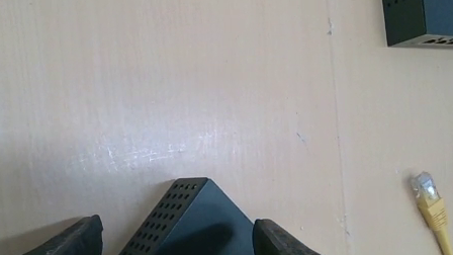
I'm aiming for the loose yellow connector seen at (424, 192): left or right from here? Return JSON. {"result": "right"}
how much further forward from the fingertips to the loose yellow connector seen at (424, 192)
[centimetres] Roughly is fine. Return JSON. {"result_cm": 8}
